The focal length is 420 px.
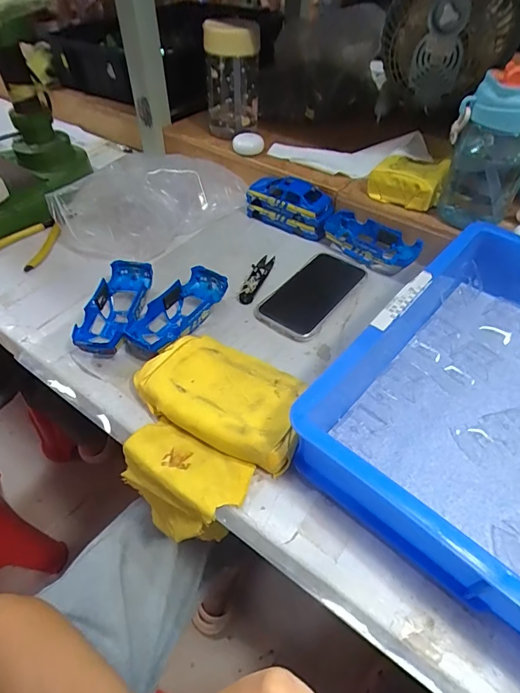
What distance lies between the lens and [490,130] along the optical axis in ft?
1.563

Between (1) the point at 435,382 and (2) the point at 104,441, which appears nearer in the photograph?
(1) the point at 435,382

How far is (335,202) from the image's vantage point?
605 mm

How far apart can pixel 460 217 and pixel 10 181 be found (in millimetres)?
682

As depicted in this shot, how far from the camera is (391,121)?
76.9 centimetres

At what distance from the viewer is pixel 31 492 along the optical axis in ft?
3.661

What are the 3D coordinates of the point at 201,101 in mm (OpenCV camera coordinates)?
(-112, -469, 798)

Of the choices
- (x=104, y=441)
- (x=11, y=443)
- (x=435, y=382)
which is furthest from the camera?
(x=11, y=443)

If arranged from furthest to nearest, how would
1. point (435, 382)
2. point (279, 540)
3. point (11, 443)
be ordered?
point (11, 443) > point (435, 382) > point (279, 540)

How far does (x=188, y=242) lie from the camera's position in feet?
2.017

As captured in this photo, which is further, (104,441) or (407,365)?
(104,441)

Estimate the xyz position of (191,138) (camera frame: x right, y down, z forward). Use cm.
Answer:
(-11.7, -35.3, 70.7)

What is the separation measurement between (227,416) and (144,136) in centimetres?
65.3

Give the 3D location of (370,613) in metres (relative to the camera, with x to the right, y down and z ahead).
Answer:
(0.082, 0.197, 0.307)

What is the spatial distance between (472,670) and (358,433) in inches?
7.24

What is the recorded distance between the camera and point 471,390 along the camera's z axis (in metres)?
0.428

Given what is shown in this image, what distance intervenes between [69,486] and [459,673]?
1.043 meters

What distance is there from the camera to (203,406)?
383 millimetres

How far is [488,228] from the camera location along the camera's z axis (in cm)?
48.2

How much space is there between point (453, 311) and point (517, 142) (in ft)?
0.659

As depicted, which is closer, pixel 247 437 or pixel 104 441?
pixel 247 437

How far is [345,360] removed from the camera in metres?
0.358

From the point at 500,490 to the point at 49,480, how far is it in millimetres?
1123
